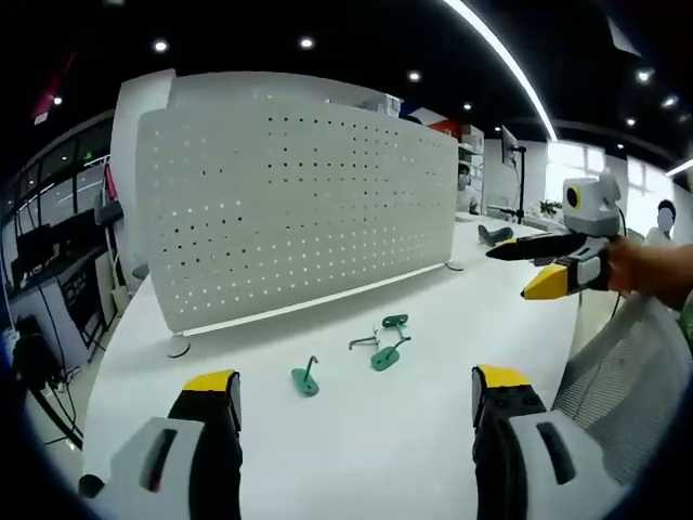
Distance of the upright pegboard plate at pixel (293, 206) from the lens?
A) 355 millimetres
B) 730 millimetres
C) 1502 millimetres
A) 355 millimetres
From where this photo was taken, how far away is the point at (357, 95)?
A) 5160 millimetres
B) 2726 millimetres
B) 2726 millimetres
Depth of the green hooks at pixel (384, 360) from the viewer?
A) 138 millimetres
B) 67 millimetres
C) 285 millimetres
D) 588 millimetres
C) 285 millimetres
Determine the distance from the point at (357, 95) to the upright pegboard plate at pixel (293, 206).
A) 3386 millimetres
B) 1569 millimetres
A) 3386 millimetres
